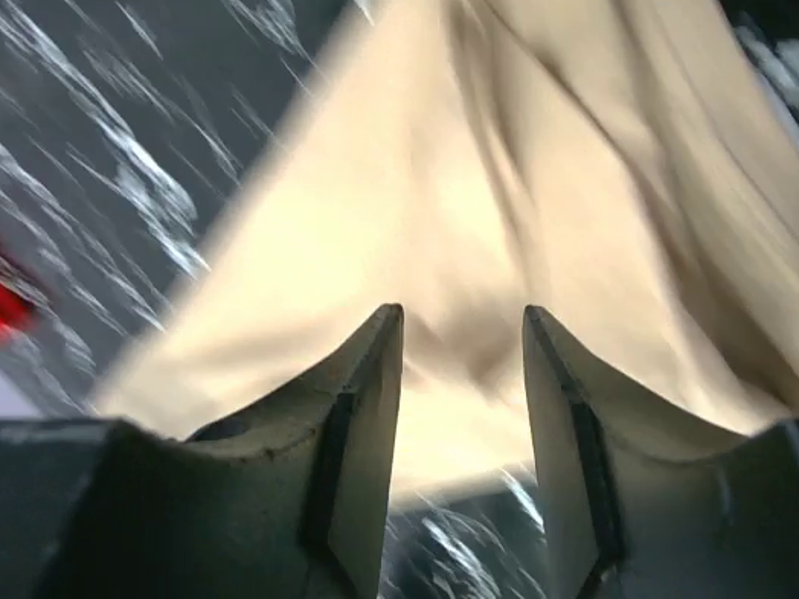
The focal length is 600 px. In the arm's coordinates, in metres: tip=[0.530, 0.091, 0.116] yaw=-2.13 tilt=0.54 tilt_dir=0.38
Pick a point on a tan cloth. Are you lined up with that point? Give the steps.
Tan cloth: pixel (545, 130)
Spot straight below the gripper: (576, 168)
Error right in the image ≈ -0.012 m
Error up in the image ≈ 0.013 m
Image right, in the arm's axes = (cos(yaw), sin(yaw)) = (cos(-2.13), sin(-2.13)) = (-0.531, -0.848)
Image up, in the arm's axes = (-sin(yaw), cos(yaw)) = (0.848, -0.531)
Move = error right × image right + error up × image up = -0.012 × (-0.531, -0.848) + 0.013 × (0.848, -0.531) = (0.017, 0.003) m
New position = tip + move = (0.530, 0.091) + (0.017, 0.003) = (0.547, 0.094) m
Distance to move = √(0.017² + 0.003²) = 0.017 m
Lined up (within 0.02 m)? 0.017 < 0.02, so yes
